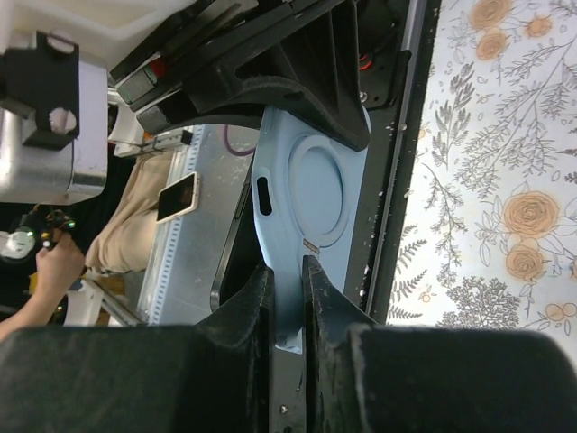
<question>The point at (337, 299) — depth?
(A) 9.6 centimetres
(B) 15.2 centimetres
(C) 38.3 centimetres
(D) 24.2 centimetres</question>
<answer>(A)</answer>
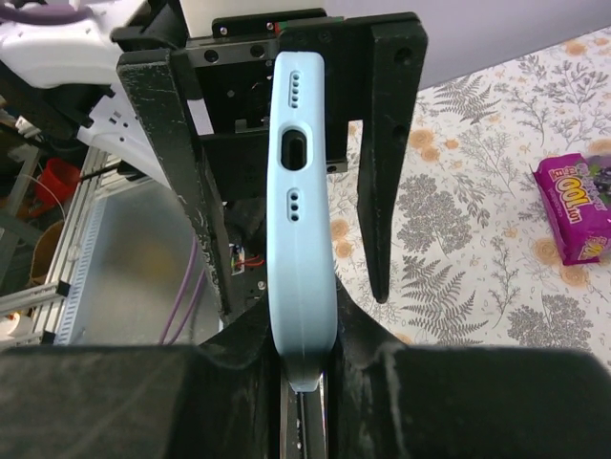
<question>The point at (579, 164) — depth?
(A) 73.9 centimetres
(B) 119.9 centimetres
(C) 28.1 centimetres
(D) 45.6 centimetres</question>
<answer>(D)</answer>
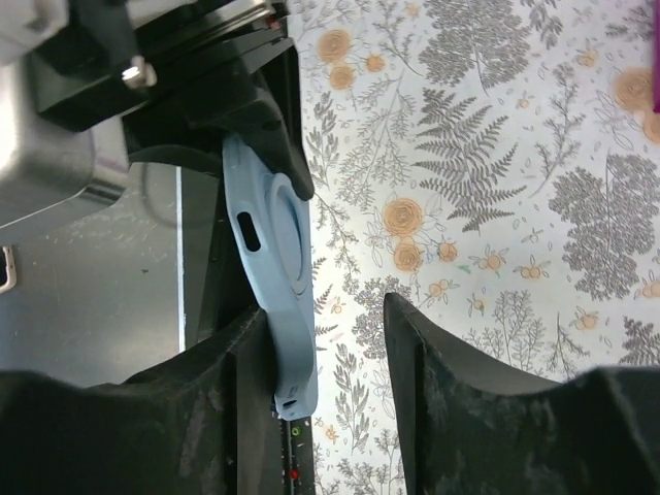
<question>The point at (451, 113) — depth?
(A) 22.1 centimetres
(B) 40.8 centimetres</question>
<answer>(B)</answer>
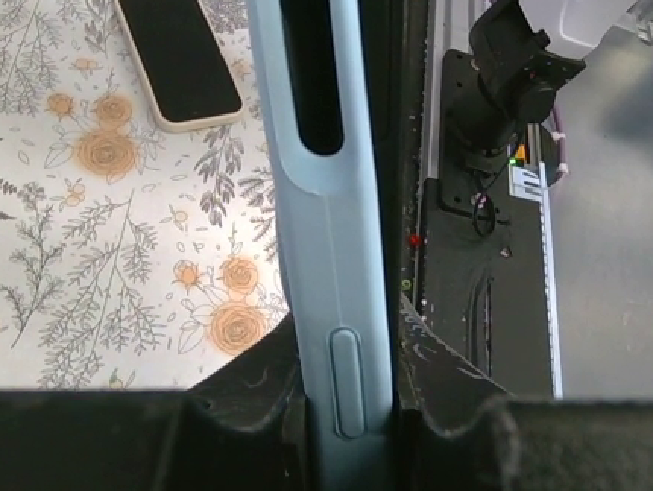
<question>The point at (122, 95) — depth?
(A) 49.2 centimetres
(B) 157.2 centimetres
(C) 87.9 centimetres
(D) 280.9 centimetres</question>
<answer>(A)</answer>
